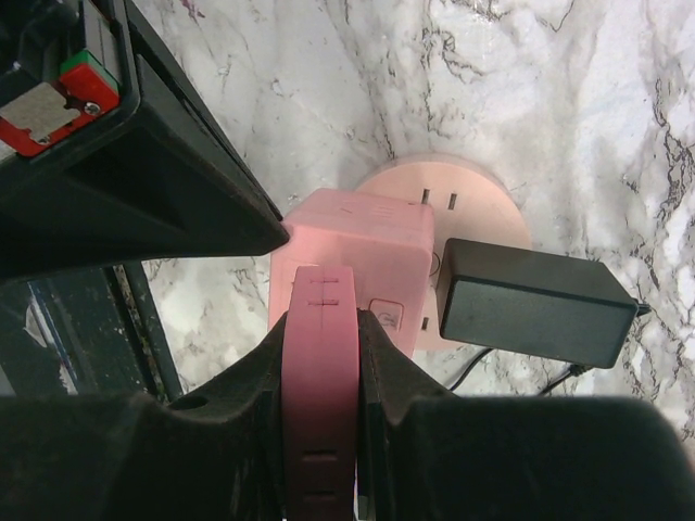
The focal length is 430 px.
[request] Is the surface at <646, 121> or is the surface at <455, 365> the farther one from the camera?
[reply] surface at <455, 365>
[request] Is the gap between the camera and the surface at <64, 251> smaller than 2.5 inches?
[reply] no
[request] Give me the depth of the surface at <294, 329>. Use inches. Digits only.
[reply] 4.0
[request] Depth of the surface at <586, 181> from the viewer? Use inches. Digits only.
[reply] 8.3
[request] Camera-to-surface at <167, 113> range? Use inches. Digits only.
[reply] 3.7
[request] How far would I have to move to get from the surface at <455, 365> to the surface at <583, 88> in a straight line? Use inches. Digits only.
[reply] 6.5
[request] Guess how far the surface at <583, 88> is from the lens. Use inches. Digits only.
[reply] 7.7
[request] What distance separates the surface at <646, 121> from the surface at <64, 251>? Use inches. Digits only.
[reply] 9.5
